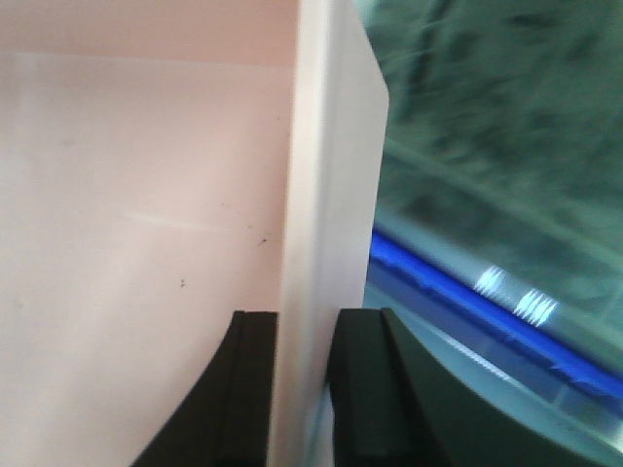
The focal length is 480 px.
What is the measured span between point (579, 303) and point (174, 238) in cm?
24.3

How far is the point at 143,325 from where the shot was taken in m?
0.20

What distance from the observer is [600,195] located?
30.7 centimetres

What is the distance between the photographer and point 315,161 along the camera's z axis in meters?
0.09

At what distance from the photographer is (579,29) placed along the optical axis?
0.33 m

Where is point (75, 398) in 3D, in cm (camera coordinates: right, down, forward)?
(-9.7, 7.4, 20.0)

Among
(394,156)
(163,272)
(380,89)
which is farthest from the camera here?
(394,156)

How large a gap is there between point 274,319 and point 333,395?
0.02 m

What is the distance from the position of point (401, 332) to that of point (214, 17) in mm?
137

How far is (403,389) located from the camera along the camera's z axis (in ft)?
0.27

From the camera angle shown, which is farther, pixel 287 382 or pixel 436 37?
pixel 436 37

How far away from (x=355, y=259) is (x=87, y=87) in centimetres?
15.1

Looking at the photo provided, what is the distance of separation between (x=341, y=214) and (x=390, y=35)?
28.7 cm

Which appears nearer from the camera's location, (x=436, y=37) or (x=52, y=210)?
(x=52, y=210)

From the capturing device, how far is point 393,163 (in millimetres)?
342

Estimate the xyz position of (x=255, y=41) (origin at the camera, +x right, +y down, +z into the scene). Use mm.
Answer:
(-22, -69, 187)

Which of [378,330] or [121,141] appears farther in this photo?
[121,141]

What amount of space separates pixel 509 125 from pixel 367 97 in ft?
0.74

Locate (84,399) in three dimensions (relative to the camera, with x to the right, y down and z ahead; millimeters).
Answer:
(-93, 75, 199)

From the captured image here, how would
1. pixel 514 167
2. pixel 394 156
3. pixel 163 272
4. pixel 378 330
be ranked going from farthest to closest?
pixel 394 156 > pixel 514 167 > pixel 163 272 > pixel 378 330

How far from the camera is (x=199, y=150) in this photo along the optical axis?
19.9cm

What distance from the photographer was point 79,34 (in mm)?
202

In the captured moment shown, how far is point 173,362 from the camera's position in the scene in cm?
19.3
